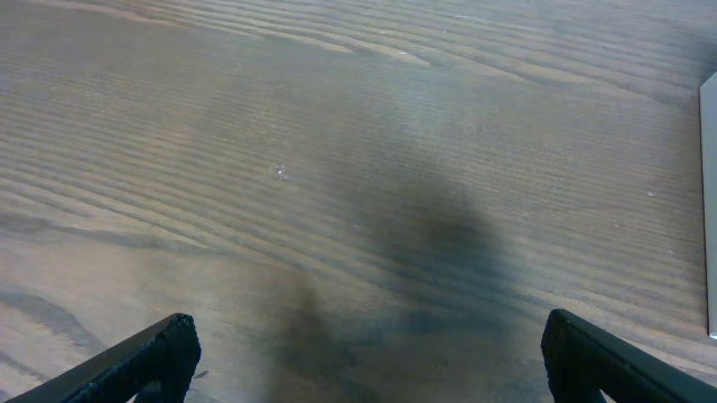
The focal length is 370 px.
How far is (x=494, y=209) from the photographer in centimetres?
21.4

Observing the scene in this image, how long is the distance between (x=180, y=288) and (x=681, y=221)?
28.4 cm

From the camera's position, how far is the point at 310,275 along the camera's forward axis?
0.644 feet

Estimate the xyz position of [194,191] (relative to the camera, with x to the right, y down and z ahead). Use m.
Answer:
(-0.103, -0.007, 0.224)

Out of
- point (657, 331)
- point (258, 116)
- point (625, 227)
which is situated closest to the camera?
point (657, 331)

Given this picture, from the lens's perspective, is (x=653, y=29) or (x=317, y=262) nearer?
(x=317, y=262)

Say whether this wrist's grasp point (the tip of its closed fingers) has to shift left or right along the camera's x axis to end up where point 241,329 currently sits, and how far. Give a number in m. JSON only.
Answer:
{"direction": "left", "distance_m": 0.060}

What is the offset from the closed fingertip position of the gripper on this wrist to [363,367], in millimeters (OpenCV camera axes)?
(2, 45, 78)

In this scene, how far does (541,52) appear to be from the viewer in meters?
0.283

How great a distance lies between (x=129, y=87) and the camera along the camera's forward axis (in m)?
0.271

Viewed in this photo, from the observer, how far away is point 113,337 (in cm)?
18.2

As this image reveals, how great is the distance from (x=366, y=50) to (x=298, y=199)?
0.142 m

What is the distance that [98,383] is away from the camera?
0.061 metres

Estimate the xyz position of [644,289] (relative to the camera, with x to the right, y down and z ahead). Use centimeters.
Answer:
(14.9, 4.6, 18.9)

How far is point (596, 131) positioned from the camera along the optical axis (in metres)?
0.242

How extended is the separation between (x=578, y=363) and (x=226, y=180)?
20.5 cm

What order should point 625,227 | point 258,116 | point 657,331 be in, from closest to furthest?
point 657,331 → point 625,227 → point 258,116

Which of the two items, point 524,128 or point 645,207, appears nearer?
point 645,207

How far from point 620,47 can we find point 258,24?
294 mm

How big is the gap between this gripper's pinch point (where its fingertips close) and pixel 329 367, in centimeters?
9.2

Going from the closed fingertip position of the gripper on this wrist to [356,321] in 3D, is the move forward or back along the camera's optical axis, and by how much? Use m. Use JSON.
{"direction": "forward", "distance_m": 0.089}

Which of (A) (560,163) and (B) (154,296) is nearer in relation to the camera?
(B) (154,296)

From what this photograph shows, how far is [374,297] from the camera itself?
0.624 ft

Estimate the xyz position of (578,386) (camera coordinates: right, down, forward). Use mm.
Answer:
(49, 42, 82)

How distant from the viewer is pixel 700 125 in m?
0.242

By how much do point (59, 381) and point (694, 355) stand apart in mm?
242

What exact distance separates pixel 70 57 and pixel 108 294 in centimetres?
21.7
